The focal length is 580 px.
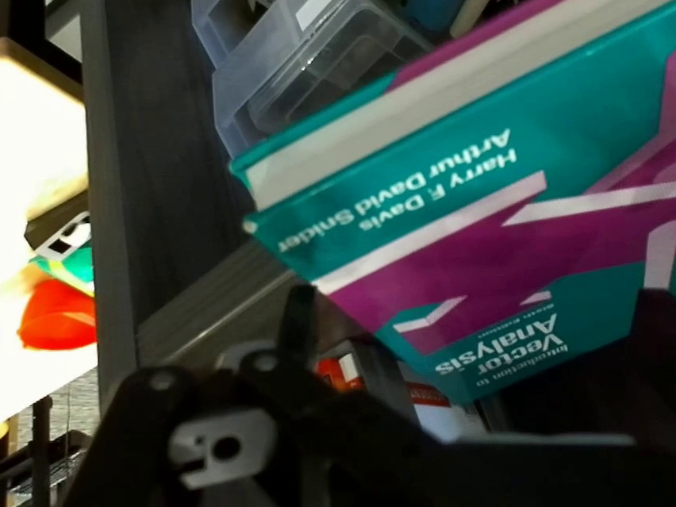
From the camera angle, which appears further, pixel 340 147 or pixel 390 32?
pixel 390 32

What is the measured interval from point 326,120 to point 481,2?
0.30 meters

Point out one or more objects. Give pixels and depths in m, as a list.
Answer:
- glossy teal-and-purple hardcover book (538, 161): 0.156 m

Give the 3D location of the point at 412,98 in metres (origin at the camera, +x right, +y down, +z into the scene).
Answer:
(0.019, -0.038, 0.142)

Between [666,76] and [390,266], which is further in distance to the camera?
[390,266]

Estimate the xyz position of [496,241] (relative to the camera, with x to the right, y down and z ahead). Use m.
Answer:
(0.052, -0.004, 0.188)

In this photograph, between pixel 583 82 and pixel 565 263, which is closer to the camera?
pixel 583 82

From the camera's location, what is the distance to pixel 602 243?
0.694 ft

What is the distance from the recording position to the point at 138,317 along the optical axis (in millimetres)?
259

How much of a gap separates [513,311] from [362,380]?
75 millimetres

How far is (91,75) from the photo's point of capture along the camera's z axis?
35.1 centimetres

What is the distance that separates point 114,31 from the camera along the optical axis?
37.1cm

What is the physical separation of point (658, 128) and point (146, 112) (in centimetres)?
28.2

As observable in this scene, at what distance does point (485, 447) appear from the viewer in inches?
3.74

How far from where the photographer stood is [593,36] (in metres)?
0.13

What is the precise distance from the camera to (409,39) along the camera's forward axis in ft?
1.24

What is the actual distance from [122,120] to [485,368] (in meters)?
0.24

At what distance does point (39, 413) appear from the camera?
2598mm
